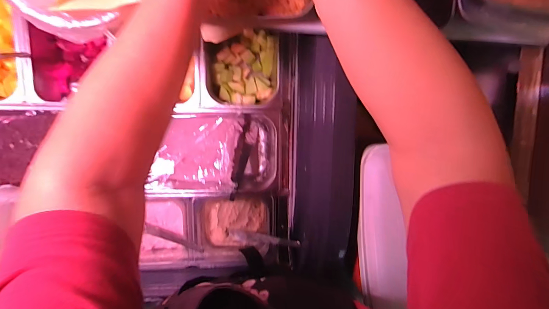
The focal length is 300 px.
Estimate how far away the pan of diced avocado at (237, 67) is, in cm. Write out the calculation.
Edge pixels: (245, 29), (244, 106)
Actual size ≈ 16.4 cm
Apparent size = √((245 - 244)² + (106 - 29)²) = 77 px
Depth = focal length × actual size / apparent size = 300 × 16.4 / 77 = 63.9 cm
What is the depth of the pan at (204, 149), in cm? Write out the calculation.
Edge pixels: (154, 157), (278, 156)
Actual size ≈ 26.8 cm
Apparent size = √((278 - 154)² + (157 - 156)²) = 124 px
Depth = focal length × actual size / apparent size = 300 × 26.8 / 124 = 64.8 cm
